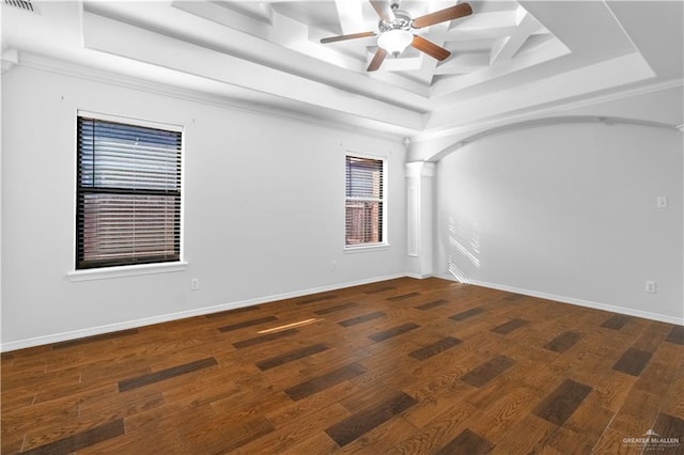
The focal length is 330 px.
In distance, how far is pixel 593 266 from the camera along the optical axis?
4238 millimetres

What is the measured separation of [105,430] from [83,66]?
317 cm

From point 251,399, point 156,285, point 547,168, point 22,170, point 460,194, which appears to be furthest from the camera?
point 460,194

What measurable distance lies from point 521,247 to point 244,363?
418 centimetres

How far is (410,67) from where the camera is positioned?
3.86m

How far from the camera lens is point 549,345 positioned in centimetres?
302

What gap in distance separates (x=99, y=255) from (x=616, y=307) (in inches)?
231

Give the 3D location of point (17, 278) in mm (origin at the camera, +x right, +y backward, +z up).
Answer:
(-2860, -2934, -448)

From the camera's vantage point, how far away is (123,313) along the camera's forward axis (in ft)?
11.2

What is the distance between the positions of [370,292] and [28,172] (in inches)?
162

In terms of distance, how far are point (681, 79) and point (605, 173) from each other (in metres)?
1.14

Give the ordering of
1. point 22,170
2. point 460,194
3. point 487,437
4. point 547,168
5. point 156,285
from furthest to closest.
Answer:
point 460,194, point 547,168, point 156,285, point 22,170, point 487,437

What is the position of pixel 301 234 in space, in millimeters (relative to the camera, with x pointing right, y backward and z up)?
(-578, -4797, -100)

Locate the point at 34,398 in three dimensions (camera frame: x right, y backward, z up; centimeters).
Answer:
(-200, -216, -111)

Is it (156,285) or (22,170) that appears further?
(156,285)

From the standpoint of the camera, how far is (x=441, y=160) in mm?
5996

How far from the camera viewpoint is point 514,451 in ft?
5.53

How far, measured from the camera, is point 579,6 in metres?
2.57

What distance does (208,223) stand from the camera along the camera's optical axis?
3.96 meters

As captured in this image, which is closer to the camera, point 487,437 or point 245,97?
point 487,437

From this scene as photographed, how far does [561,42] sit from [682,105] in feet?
4.82

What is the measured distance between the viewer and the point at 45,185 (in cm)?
304

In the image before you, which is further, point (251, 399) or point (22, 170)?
point (22, 170)
